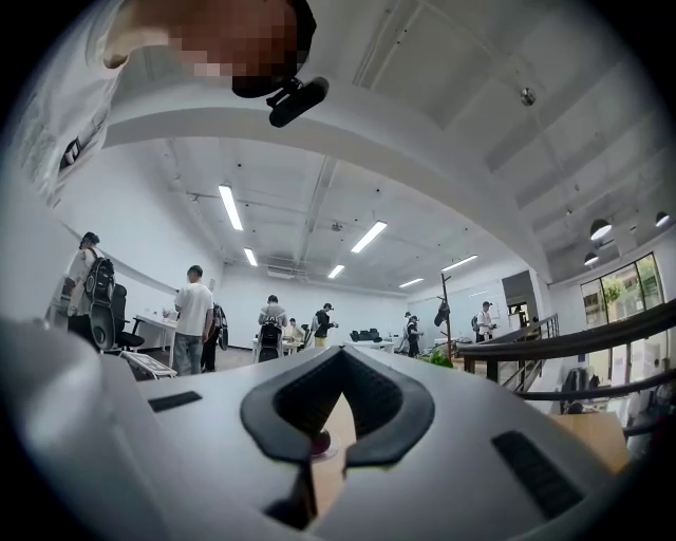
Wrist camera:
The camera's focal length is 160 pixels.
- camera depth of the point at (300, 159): 217 centimeters
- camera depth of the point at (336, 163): 216 centimeters
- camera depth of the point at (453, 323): 449 centimeters
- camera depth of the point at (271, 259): 554 centimeters
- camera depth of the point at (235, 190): 270 centimeters
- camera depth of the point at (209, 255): 431 centimeters
